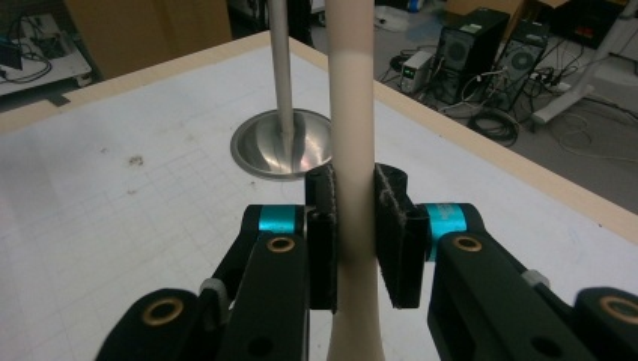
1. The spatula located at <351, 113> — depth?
8.7cm
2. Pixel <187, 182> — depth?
38.2cm
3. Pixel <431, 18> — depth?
255.0cm
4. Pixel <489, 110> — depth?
160.4cm
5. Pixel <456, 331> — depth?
6.4cm
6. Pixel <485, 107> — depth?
162.4cm
